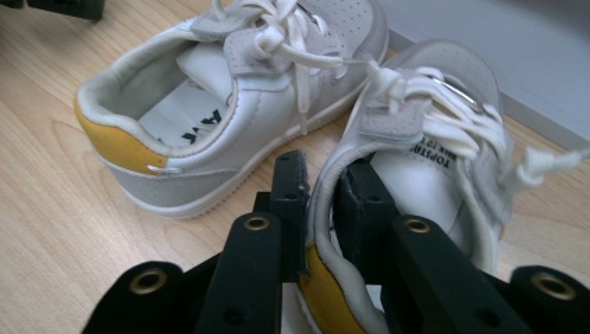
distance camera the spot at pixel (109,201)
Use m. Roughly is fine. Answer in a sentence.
Relative to the camera, the spot at pixel (109,201) sits at a depth of 0.16 meters.
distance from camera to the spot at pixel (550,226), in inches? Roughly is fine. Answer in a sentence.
The camera sees the spot at pixel (550,226) at a depth of 6 inches.
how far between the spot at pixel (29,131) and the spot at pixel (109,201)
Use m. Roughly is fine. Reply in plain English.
Straight-line distance, the spot at pixel (29,131) to the spot at pixel (109,201): 0.07 meters.
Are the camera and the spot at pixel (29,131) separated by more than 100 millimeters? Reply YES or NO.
YES.
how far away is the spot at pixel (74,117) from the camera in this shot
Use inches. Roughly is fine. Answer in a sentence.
Looking through the camera, the spot at pixel (74,117) is about 7 inches away.
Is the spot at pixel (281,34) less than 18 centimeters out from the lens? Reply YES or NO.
YES.
